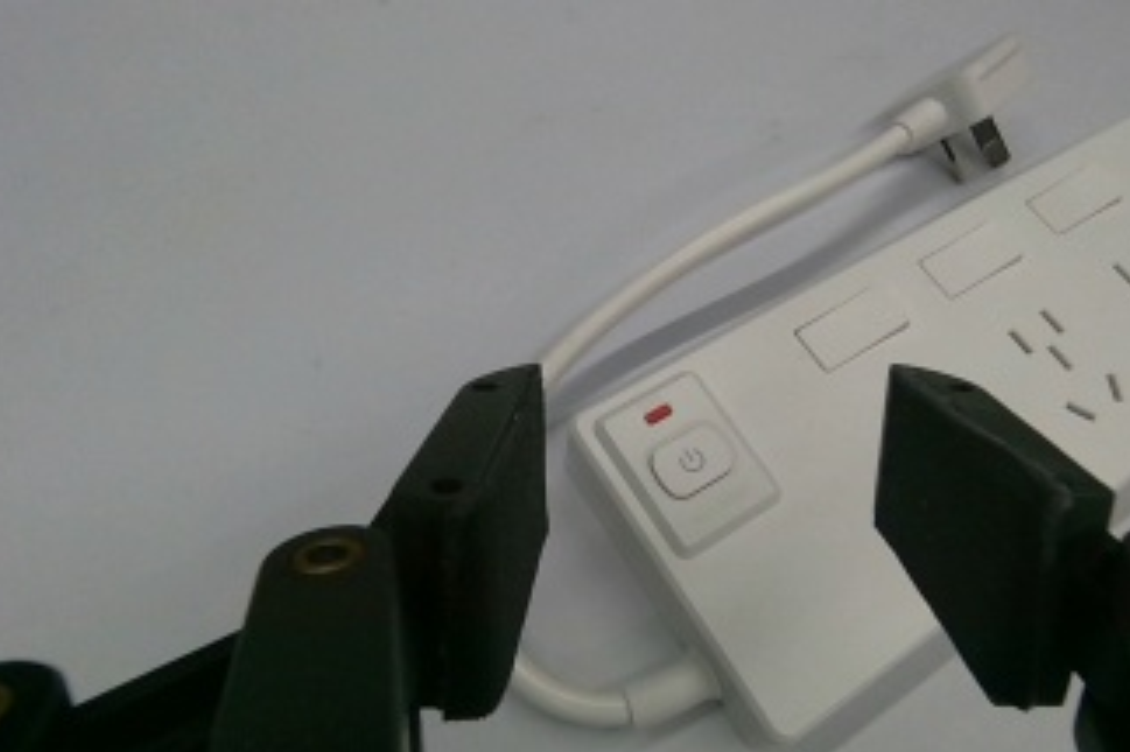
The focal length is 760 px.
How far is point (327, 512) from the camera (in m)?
0.186
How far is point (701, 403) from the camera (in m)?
0.180
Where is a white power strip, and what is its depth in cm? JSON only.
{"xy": [1096, 292], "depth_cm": 20.8}
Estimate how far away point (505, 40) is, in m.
0.256
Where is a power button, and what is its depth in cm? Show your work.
Pixel: (690, 459)
Edge pixels: (658, 481), (724, 443)
Size in the image = sqrt((724 - 658)^2 + (481 - 443)^2) = 76 px
Physical size ≈ 1.8 cm
Distance = focal length * physical size / size in the image = 760 * 1.8 / 76 = 18.0 cm
